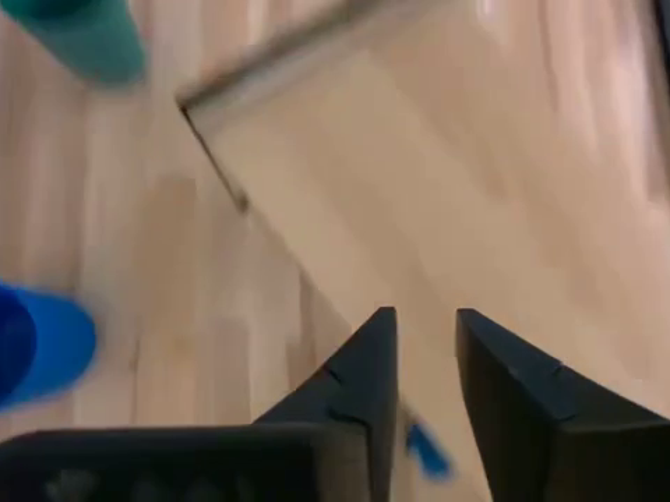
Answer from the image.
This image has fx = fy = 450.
(1) Wrist camera view: which way, up or down, to aim the gripper at the green cup at (84,28)?
Solution: Should be up.
(2) Hey, is the blue mug at (23,333) within 200 millimetres of your fingertips right now?
Solution: Nope
(3) Is the gripper to the left of the green cup at (84,28) in the image?
Solution: Nope
(4) How far from the camera would you say the green cup at (84,28) is?
Solution: I'd estimate 319 millimetres.
